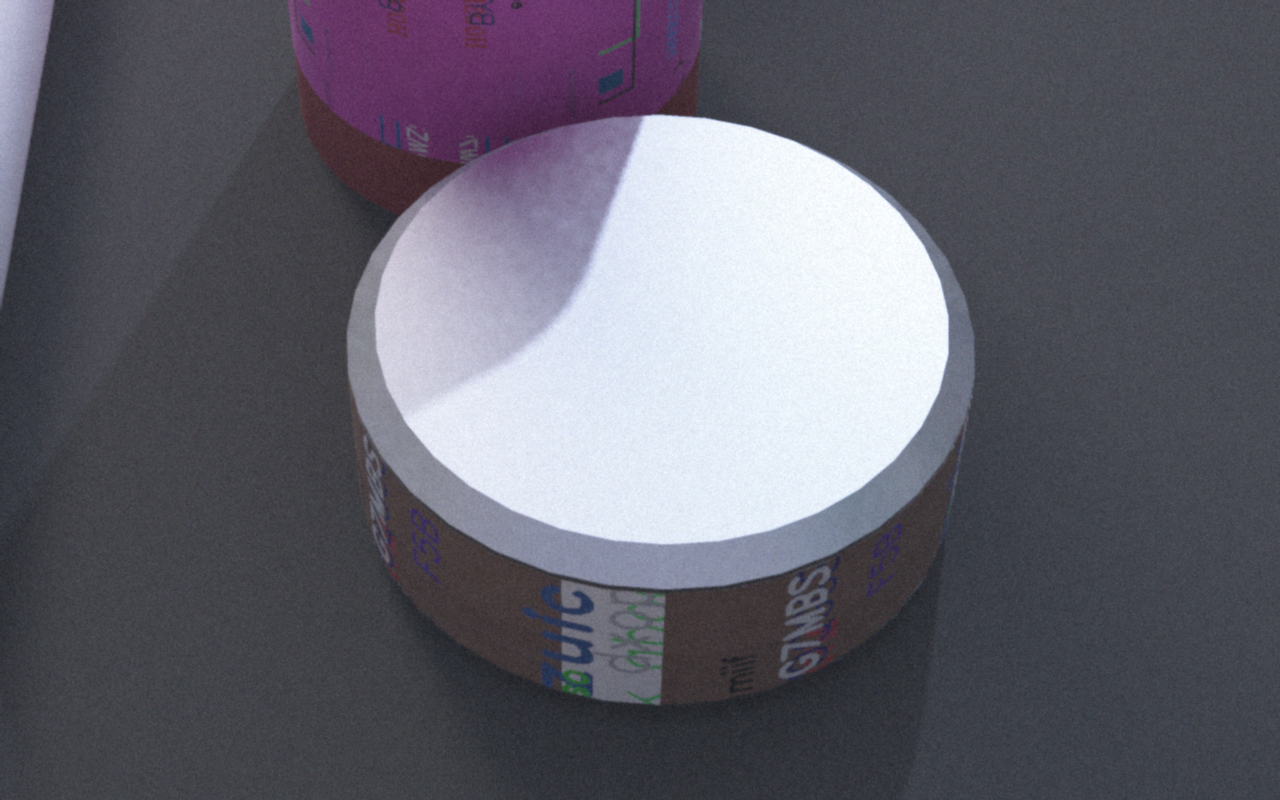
<question>What distance is the can near 658,408 from the camera at?</question>
<answer>I'd say 33.3 cm.</answer>
<question>Check whether the can near 658,408 measures more than 5 cm from side to side. Return a boolean.</question>
<answer>true</answer>
